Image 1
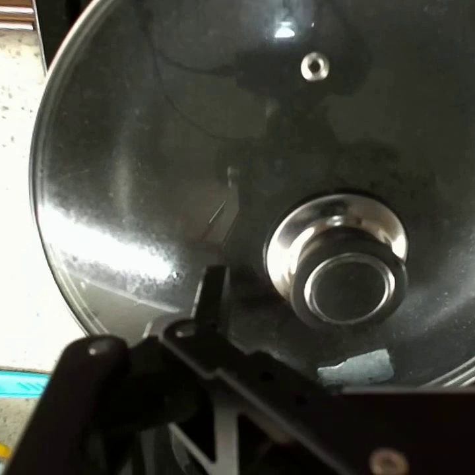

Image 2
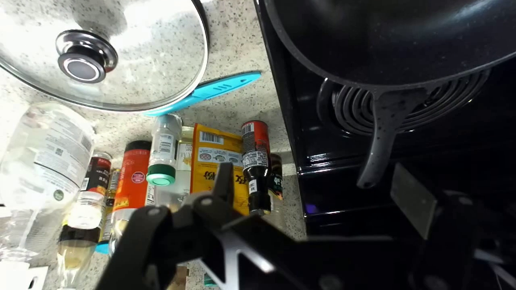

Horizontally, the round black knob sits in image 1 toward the right.
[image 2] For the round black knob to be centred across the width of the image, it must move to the right.
